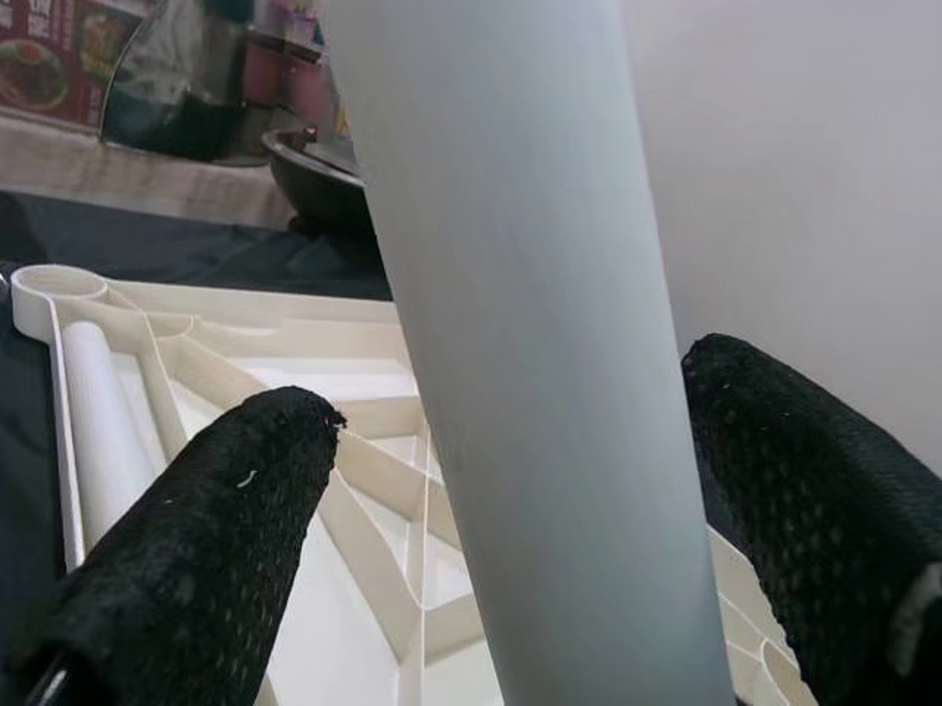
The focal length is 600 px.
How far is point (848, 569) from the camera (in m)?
0.062
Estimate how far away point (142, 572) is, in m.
0.057
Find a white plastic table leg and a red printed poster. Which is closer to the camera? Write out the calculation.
White plastic table leg: at (514, 339), depth ≈ 7.0 cm
Red printed poster: at (52, 59), depth ≈ 79.4 cm
Depths: 7.0 < 79.4
Closer: white plastic table leg
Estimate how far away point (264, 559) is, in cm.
7.5
